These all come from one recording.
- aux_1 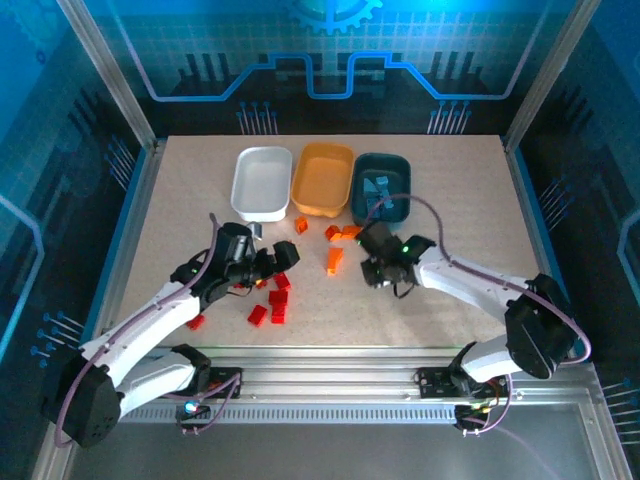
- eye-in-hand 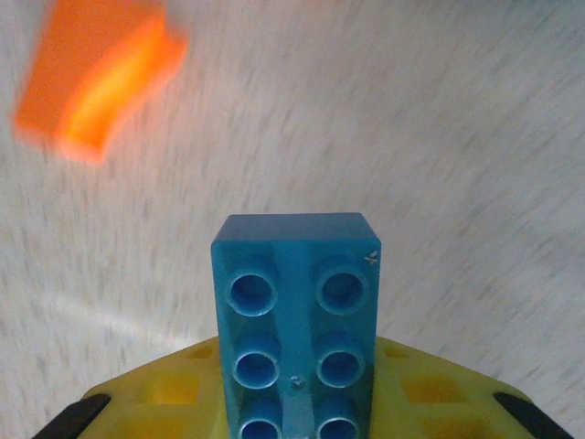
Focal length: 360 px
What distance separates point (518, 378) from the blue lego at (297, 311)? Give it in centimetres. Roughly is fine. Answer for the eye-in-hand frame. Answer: 16 centimeters.
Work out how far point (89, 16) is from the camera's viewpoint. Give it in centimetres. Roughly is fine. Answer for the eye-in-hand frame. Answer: 13 centimeters.
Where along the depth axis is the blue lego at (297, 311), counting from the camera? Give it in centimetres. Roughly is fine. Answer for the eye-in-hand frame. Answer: 7 centimeters.
